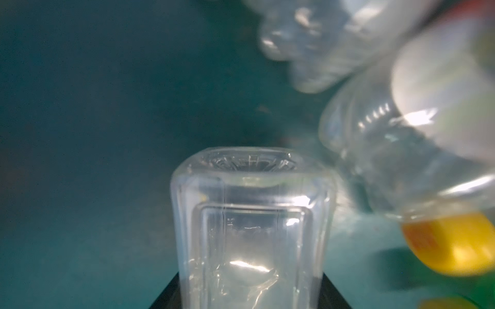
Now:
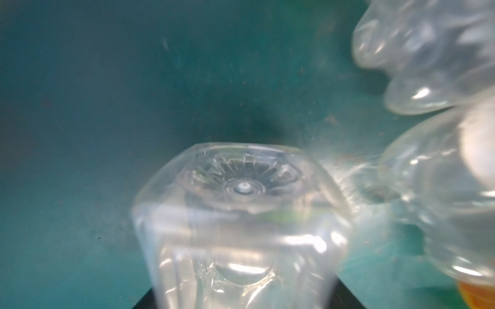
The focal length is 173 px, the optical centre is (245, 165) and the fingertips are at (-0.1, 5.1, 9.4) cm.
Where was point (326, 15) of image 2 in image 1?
[235, 25]
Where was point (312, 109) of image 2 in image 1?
[244, 102]
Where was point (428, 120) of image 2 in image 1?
[340, 90]
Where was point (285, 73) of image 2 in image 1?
[216, 76]
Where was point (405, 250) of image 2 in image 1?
[358, 216]
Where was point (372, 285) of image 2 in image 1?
[339, 263]
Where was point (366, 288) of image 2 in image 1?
[336, 268]
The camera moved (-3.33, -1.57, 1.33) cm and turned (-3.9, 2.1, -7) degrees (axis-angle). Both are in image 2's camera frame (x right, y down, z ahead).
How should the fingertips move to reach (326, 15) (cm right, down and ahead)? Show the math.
In image 1: (235, 25)
Lens distortion: small
Without the rotation = (235, 25) rotated by (3.9, -2.1, 7) degrees = (247, 4)
Shift in x = 247 − 326 = -79 px
Pixels from centre = 247 − 245 = 2 px
Depth = (focal length × move right − pixels from centre × move ahead) / shift = (173 × (-3.33) − 2 × 1.33) / (-79) = (-576.09 − 2.66) / (-79) = -578.75 / (-79) = 7.3 cm
Right of the camera ≈ 3.4 cm
Down from the camera ≈ -6.0 cm
Offset = (right, down, depth) − fingertips = (3.4, -6.0, 7.3) − (-0.1, 5.1, 9.4) = (3.5, -11.1, -2.1) cm
Between the fingers? no
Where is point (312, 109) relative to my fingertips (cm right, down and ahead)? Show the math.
In image 1: (244, 102)
Lens distortion: small
Without the rotation = (244, 102) rotated by (3.9, -2.1, 7) degrees = (246, 88)
Shift in x = 246 − 312 = -66 px
Pixels from centre = 246 − 245 = 1 px
Depth = (focal length × move right − pixels from centre × move ahead) / shift = (173 × (-3.33) − 1 × 1.33) / (-66) = (-576.09 − 1.33) / (-66) = -577.42 / (-66) = 8.7 cm
Right of the camera = (x − centre x) × depth / focal length = (312 − 245) × 8.7 / 173 = 3.4 cm
Down from the camera = (y − centre y) × depth / focal length = (109 − 165) × 8.7 / 173 = -2.8 cm
Offset = (right, down, depth) − fingertips = (3.4, -2.8, 8.7) − (-0.1, 5.1, 9.4) = (3.5, -7.9, -0.7) cm
Between the fingers? no
